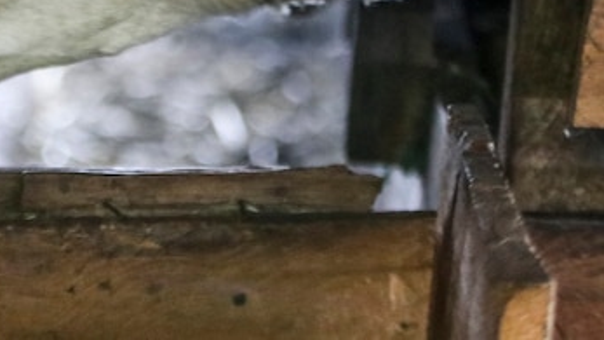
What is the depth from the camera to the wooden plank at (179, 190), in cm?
244.1
